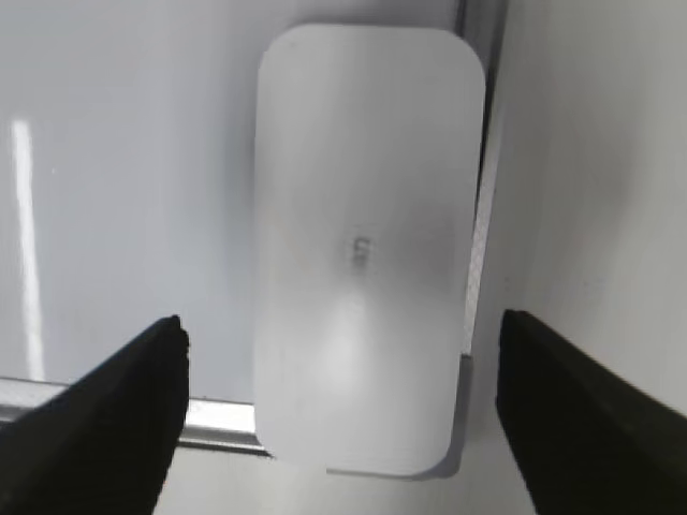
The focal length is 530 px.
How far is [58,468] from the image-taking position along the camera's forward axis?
67 mm

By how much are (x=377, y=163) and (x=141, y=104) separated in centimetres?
8.4

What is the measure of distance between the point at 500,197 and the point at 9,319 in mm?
181

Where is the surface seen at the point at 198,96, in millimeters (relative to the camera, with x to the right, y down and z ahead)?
(-48, -46, 173)

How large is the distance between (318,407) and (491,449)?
7.8 cm

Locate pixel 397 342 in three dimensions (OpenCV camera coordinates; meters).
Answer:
(0.016, 0.032, 0.160)

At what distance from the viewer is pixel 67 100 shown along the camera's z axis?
17.6 cm

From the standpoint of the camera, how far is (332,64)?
144 millimetres

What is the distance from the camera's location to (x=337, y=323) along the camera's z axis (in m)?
0.161

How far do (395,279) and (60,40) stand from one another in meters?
0.133

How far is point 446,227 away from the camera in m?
0.151

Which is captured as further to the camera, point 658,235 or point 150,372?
point 658,235

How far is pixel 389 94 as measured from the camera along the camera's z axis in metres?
0.144

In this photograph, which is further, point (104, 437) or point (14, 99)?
point (14, 99)

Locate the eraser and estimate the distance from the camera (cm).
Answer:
[365, 247], 15.3 cm

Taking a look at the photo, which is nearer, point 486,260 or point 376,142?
point 376,142

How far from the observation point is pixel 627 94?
173 millimetres

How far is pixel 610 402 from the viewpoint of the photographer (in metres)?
0.082
